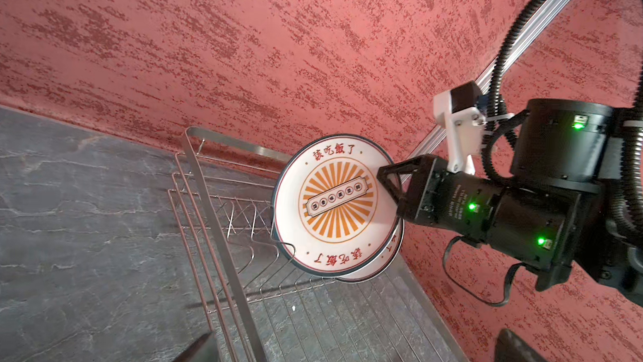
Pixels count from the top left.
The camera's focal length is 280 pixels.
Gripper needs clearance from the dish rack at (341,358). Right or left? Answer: right
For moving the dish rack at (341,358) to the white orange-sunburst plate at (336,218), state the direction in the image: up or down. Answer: up
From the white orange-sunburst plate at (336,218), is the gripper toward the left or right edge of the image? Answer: right
